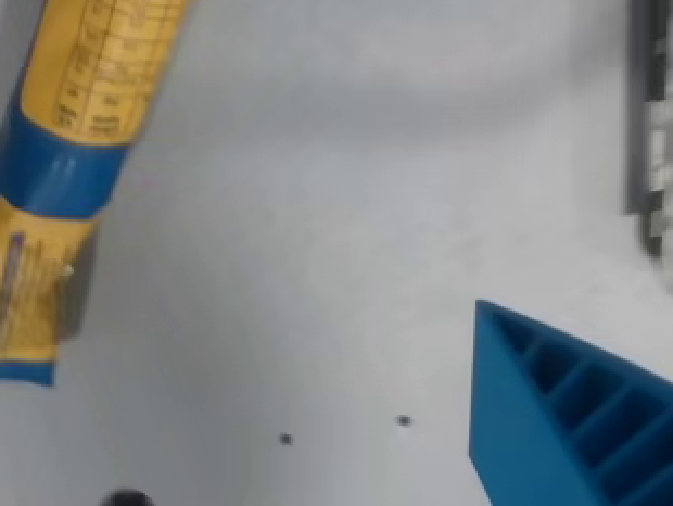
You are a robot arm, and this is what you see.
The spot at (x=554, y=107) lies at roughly 365mm from the camera.
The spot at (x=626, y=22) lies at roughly 357mm from the camera.
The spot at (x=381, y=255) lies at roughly 378mm from the camera.
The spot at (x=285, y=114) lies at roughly 357mm from the camera.
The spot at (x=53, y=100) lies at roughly 314mm from the camera.
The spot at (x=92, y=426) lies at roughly 390mm from the camera.
